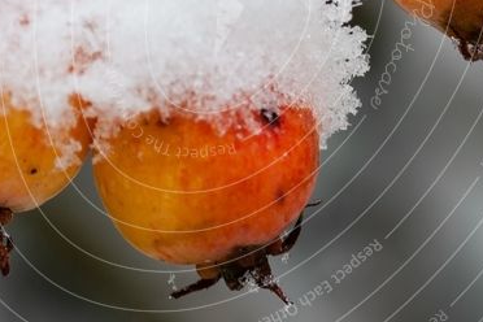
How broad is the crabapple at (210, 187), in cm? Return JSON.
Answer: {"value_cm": 1.9}
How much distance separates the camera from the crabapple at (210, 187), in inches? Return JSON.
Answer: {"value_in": 4.6}
